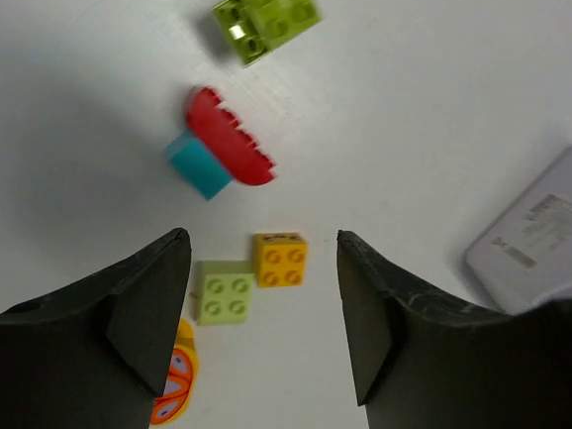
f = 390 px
In the real world, how wide is the orange-yellow brick near (280, 259) (centimetres)? Just the number. 3.7
In the real world, how wide is the light blue brick near (197, 166) (centimetres)? Just the number. 2.0
In the real world, how wide is the pale lime brick near (225, 292) (centimetres)? Just the number. 3.3
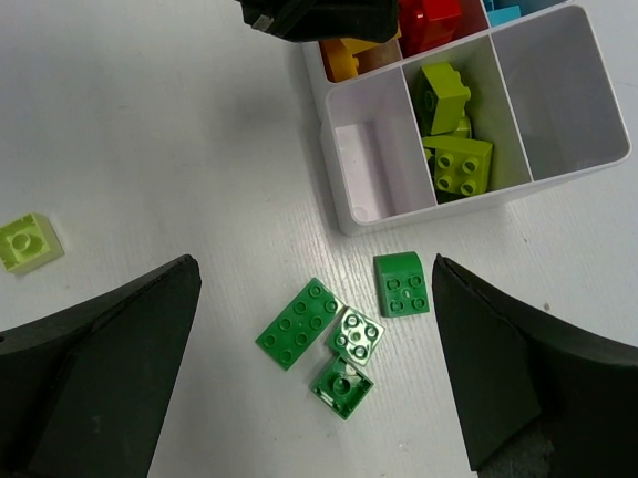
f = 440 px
In the real world, how wide is one of the dark green bricks (centimetres)? Just the number. 3.2
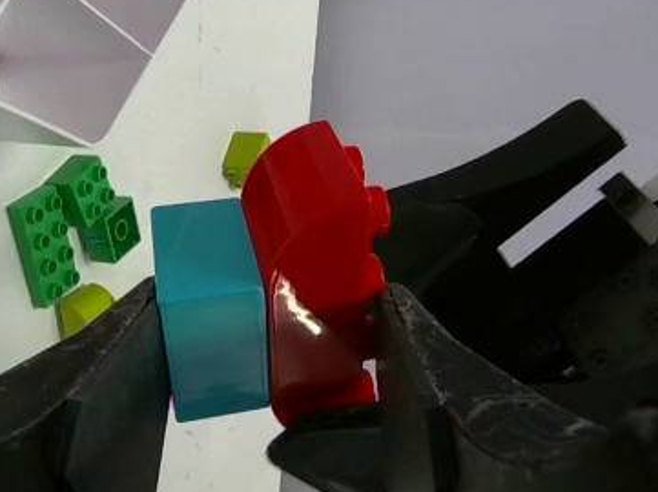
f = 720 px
In the real world, how wide is the light blue lego near (210, 321) (centimetres)? Just the number. 1.8
